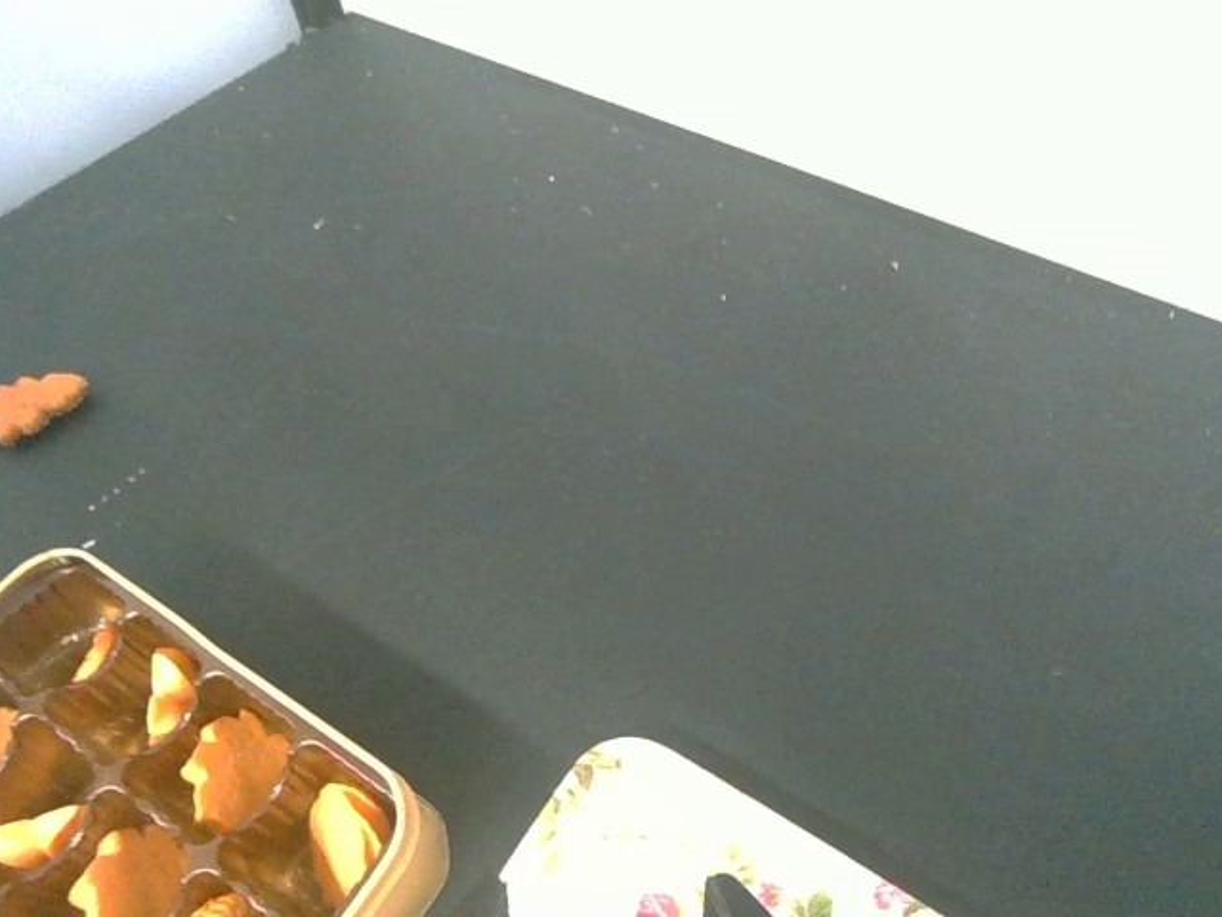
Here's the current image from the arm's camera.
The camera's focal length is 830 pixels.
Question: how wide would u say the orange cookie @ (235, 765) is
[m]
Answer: 0.027 m

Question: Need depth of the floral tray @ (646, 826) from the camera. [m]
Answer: 0.278 m

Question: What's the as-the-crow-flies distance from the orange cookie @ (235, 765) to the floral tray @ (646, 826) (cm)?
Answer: 13.7 cm

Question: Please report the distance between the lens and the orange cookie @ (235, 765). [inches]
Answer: 10.6 in

